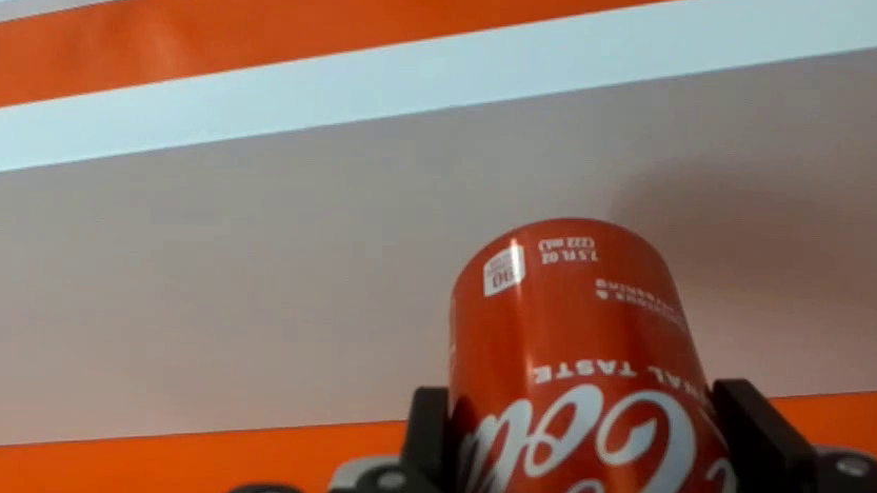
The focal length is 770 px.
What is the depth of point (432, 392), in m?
0.157
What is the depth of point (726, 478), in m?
0.132
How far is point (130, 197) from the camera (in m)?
0.225
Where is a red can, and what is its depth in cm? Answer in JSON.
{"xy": [594, 470], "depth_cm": 12.6}
